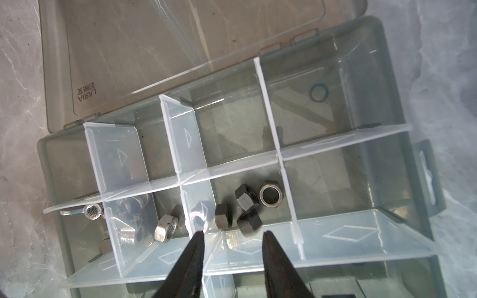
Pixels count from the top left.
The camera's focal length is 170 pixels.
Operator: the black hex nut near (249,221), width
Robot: Edge to edge, the black hex nut near (249,221) spans 0.8 in.
